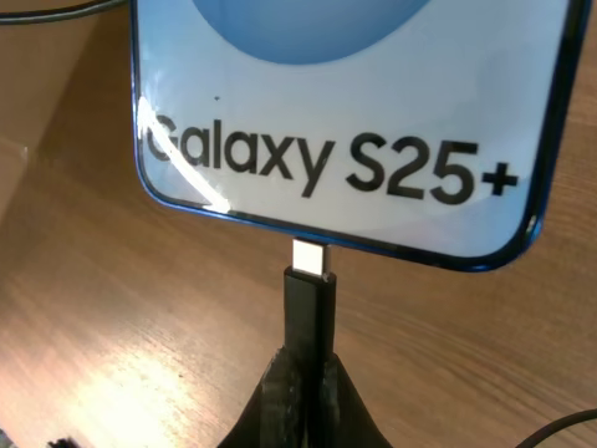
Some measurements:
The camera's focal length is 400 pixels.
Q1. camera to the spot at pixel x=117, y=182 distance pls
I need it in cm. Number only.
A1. 62.9

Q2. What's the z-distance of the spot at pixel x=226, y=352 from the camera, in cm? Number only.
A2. 47.8

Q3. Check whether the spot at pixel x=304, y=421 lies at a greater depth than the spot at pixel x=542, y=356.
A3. no

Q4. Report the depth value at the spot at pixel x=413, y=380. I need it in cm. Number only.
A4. 38.4

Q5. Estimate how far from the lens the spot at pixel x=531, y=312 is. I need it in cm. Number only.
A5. 35.4

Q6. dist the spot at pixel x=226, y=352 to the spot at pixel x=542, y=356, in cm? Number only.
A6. 32.9

